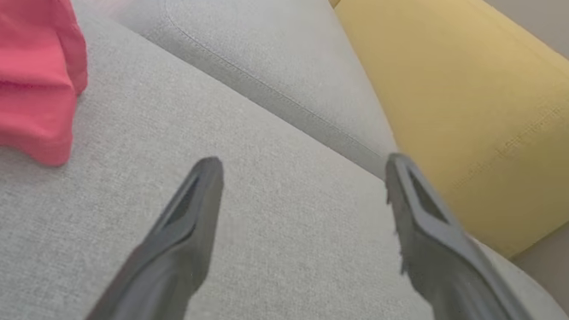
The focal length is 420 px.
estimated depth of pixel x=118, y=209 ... 26.1 cm.
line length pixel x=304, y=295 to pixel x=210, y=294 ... 7.8 cm.
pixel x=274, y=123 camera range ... 49.8 cm.
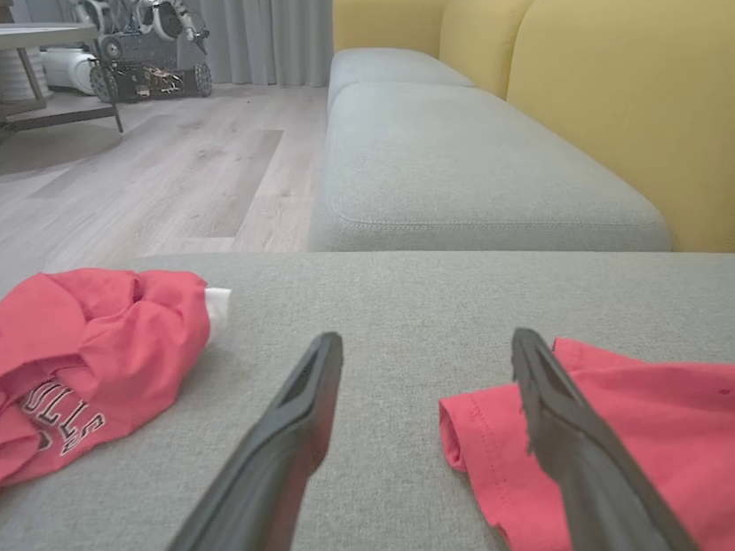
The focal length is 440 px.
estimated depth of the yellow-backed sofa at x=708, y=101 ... 61.3 cm.
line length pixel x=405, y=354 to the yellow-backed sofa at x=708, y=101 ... 67.3 cm.
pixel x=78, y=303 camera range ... 32.1 cm.
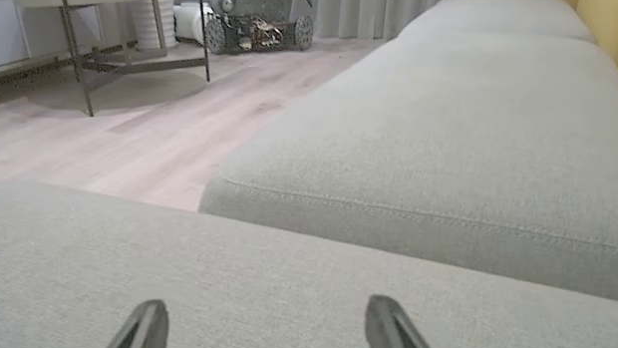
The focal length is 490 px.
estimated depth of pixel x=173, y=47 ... 353.3 cm.
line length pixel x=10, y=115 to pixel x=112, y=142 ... 70.5 cm.
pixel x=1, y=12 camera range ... 227.4 cm.
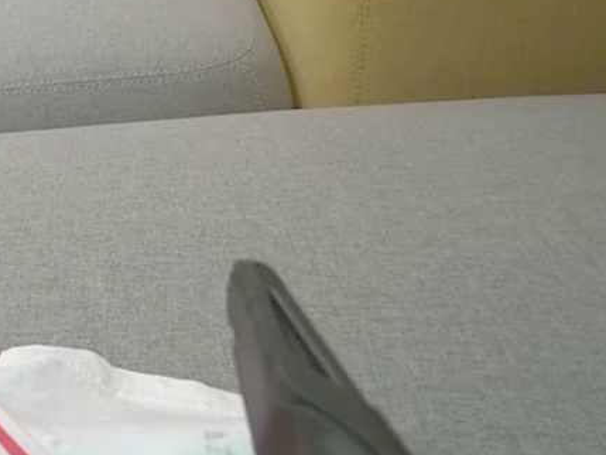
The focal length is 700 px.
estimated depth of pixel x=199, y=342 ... 28.7 cm.
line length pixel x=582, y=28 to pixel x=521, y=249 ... 32.2 cm.
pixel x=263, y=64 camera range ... 67.5 cm.
